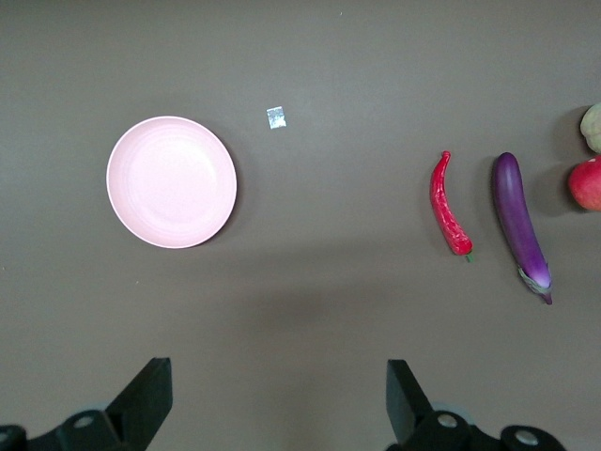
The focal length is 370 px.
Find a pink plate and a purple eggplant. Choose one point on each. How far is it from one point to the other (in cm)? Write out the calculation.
Pink plate: pixel (170, 171), depth ≈ 55.9 cm
Purple eggplant: pixel (508, 188), depth ≈ 52.9 cm
Offset in the image plane ≈ 50.6 cm
Depth offset = 55.9 - 52.9 = 3.0 cm
Straight-line distance = √(offset in the image plane² + depth offset²) = √(50.6² + 3.0²) = 50.7 cm
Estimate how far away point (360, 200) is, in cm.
56.6
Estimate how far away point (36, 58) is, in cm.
53.8
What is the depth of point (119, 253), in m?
0.591
